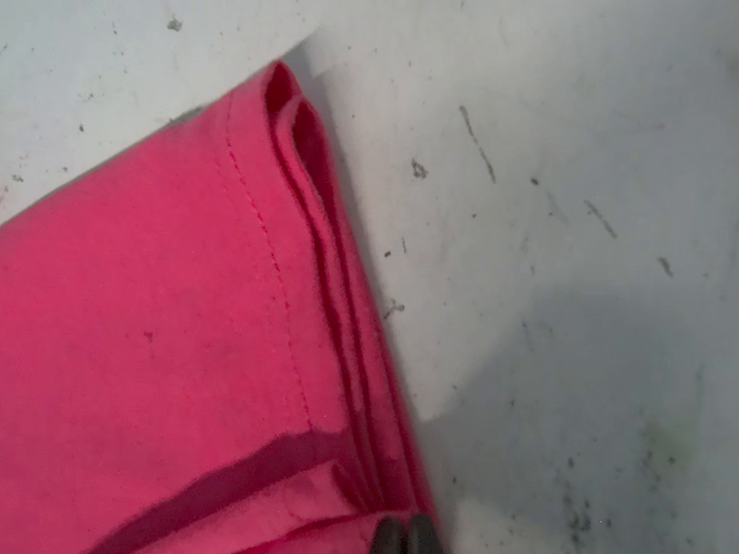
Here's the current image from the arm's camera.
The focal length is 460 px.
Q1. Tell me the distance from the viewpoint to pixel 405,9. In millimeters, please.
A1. From where the picture was taken, pixel 405,9 is about 113 millimetres away.

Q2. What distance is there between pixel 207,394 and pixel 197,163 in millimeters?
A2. A straight line from pixel 207,394 to pixel 197,163 would be 59 millimetres long.

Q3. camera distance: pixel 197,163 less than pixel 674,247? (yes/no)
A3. no

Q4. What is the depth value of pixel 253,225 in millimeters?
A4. The z-distance from the camera to pixel 253,225 is 122 millimetres.

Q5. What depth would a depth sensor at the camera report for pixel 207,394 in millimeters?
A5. In this image, the depth of pixel 207,394 is roughly 129 millimetres.

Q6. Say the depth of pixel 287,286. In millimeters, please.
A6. Pixel 287,286 appears at a camera distance of 119 millimetres.

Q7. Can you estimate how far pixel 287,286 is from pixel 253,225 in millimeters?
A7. The estimated distance from pixel 287,286 to pixel 253,225 is 18 millimetres.

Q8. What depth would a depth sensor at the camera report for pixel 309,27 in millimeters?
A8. Along the camera's viewing axis, pixel 309,27 is 124 millimetres out.

